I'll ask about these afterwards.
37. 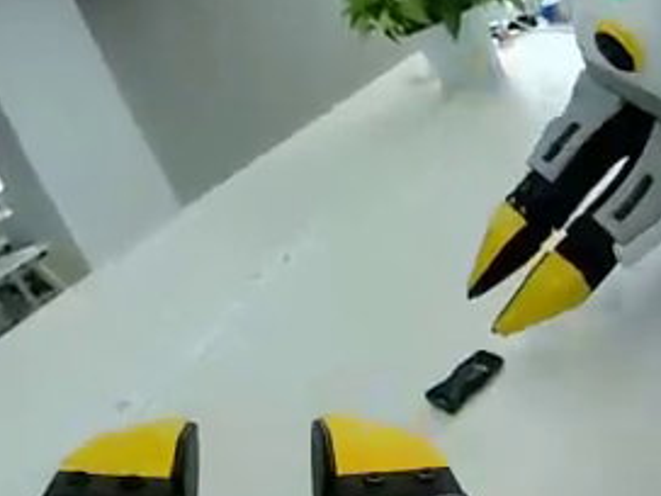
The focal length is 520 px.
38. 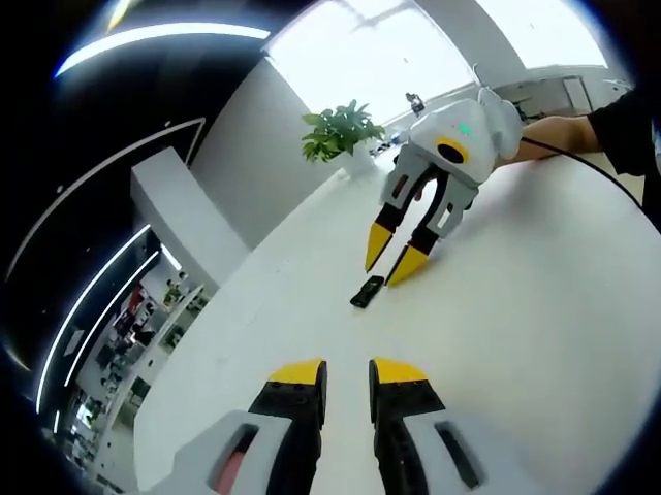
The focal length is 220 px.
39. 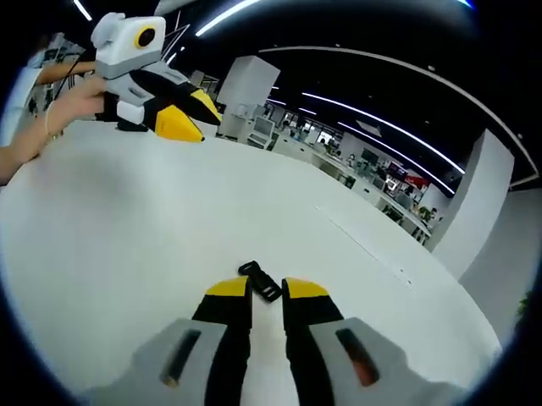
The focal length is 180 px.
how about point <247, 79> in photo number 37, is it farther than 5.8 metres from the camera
nope
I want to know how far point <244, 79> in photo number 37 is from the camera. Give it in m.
roughly 3.16 metres
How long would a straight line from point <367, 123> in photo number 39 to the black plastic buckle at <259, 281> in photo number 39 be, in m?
roughly 5.64 metres
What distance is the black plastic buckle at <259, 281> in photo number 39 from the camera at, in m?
roughly 0.15 metres
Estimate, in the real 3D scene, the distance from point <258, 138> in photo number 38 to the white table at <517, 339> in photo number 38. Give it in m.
roughly 3.20 metres
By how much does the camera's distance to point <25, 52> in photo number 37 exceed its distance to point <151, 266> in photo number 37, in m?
roughly 1.87 metres
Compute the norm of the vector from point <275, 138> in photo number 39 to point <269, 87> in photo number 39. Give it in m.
roughly 2.50 metres
